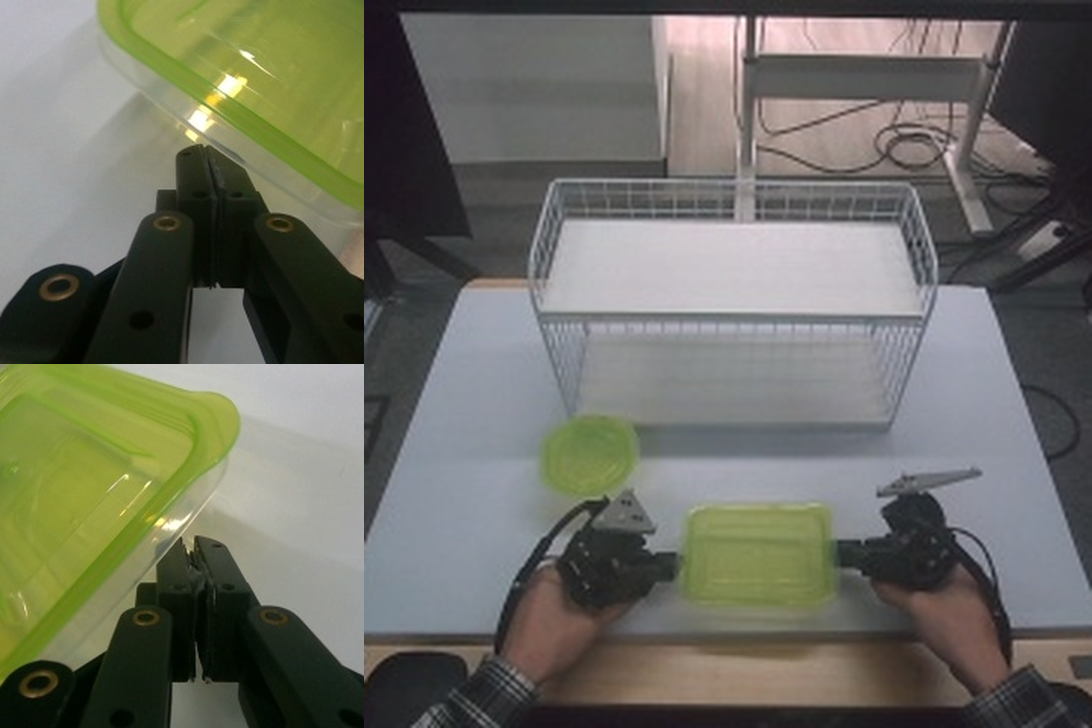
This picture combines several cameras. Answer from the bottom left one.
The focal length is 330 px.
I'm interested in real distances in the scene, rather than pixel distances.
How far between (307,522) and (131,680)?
10.2 centimetres

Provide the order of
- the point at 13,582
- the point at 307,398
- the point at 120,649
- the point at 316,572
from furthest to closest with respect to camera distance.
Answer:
the point at 13,582, the point at 307,398, the point at 316,572, the point at 120,649

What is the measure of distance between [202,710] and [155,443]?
0.128 meters

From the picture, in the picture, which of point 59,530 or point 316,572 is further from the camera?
point 59,530

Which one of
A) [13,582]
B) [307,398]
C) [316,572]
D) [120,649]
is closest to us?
[120,649]

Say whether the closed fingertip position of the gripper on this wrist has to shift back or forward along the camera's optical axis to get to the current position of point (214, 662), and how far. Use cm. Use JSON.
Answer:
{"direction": "back", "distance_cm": 3.6}

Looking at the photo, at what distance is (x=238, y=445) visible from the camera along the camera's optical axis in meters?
0.154

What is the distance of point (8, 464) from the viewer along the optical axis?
203 mm

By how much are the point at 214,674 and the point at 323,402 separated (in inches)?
5.07

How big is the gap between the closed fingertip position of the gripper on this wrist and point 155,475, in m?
0.071

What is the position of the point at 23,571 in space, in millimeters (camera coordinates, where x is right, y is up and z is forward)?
(-86, -14, 174)

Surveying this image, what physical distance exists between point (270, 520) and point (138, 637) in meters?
0.090

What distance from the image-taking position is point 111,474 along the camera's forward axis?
6.99 inches

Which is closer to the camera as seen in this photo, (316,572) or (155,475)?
(316,572)

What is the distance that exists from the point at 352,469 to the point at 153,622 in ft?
0.351

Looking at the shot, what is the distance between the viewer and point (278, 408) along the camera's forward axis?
0.510 feet

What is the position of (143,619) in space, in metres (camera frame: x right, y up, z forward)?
(-0.008, -0.016, 0.071)

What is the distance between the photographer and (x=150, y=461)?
0.171 m

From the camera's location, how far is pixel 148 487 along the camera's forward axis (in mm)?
166

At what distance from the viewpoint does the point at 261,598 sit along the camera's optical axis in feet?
0.418

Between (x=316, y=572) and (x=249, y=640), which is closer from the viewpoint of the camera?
(x=249, y=640)

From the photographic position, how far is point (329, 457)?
13.8 centimetres

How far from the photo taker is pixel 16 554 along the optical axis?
0.180 meters

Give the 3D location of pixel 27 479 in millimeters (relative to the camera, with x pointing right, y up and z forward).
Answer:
(-94, 40, 195)

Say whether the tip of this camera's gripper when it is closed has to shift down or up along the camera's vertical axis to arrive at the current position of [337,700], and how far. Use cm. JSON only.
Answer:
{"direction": "down", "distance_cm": 1.6}

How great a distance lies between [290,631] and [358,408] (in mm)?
117

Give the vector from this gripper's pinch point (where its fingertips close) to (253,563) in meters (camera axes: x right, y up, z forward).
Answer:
(0.027, -0.001, 0.020)
